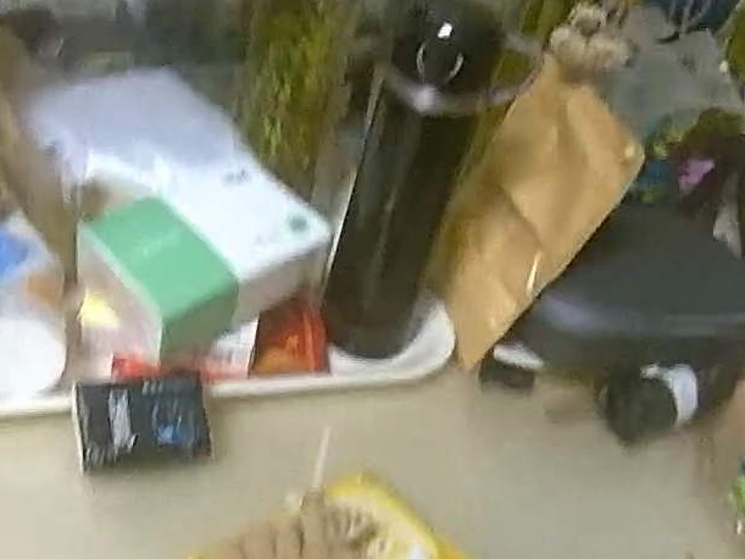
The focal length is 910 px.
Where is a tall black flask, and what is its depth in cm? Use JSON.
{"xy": [410, 189], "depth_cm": 53.1}
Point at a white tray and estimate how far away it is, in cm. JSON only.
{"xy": [43, 407], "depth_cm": 50.2}
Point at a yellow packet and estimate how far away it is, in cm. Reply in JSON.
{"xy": [410, 543], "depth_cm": 45.8}
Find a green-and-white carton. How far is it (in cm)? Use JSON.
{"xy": [190, 250], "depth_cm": 52.0}
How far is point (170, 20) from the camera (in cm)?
89.6
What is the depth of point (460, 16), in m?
0.469
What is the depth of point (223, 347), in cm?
55.6
